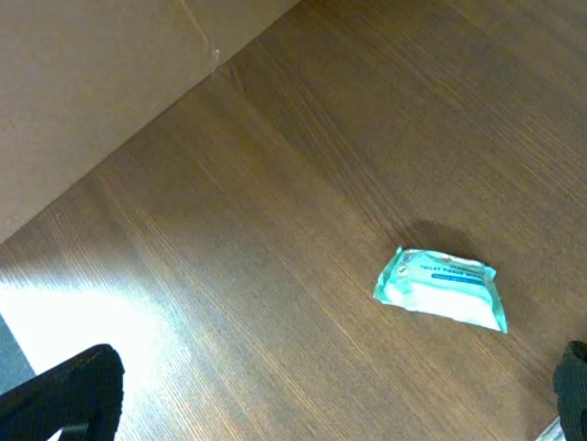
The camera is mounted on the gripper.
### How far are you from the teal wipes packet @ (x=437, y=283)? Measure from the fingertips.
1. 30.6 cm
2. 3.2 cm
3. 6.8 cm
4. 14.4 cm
1.

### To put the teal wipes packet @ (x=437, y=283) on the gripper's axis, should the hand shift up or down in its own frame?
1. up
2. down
2.

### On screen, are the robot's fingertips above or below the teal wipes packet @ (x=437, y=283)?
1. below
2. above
1.

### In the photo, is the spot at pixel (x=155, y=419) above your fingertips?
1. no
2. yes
1.

